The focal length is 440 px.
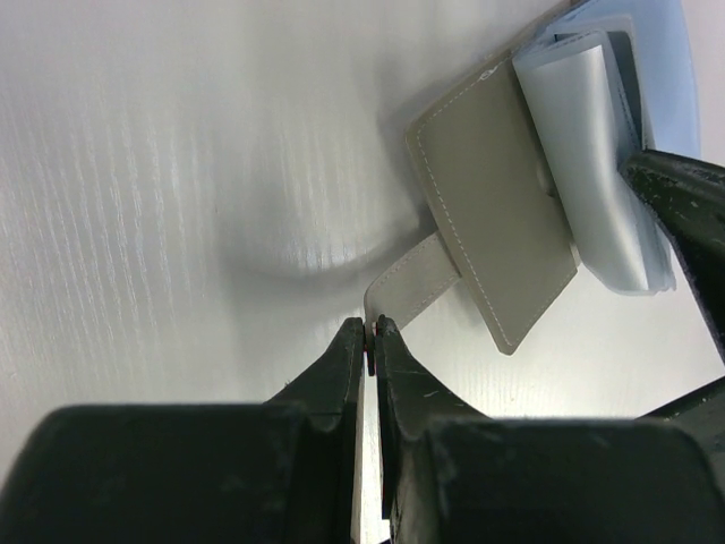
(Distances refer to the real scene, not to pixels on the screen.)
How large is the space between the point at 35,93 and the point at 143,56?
27mm

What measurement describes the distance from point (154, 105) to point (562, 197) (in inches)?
5.72

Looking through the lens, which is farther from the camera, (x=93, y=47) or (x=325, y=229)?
(x=325, y=229)

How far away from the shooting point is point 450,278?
16.8cm

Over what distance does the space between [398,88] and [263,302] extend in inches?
3.39

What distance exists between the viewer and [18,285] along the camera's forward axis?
0.116m

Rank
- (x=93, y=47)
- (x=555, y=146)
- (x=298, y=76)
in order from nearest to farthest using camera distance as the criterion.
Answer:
(x=93, y=47) < (x=298, y=76) < (x=555, y=146)

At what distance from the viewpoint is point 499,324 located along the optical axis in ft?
0.579

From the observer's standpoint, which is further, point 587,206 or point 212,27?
point 587,206

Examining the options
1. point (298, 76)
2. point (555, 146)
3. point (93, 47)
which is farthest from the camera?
point (555, 146)

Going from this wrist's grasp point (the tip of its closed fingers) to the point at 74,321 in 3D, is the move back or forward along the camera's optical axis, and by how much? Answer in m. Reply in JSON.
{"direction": "back", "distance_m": 0.025}

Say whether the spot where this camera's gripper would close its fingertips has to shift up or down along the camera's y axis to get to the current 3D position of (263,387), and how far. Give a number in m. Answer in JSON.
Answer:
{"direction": "down", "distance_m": 0.021}

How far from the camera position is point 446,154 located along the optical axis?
0.152 meters

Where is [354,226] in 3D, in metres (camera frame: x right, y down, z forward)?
(-0.005, -0.016, 0.157)

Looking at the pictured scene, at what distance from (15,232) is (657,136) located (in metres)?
0.196

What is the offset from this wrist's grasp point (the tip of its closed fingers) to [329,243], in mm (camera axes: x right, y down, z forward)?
(-15, -29, 5)

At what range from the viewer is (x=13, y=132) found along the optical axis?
0.108 metres

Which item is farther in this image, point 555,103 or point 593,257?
point 593,257

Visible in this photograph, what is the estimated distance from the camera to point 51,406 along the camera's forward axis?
127mm

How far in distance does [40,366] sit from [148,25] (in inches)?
3.86

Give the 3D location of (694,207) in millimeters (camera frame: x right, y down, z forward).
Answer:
(89, -18, 119)

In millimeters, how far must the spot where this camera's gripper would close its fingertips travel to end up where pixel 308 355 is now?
28

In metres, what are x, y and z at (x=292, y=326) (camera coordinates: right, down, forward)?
(-0.027, 0.019, 0.156)

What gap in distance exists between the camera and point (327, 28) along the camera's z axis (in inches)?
5.35

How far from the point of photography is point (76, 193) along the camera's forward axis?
0.384 feet

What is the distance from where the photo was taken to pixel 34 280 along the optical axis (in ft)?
0.385

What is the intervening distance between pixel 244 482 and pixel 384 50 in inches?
5.75
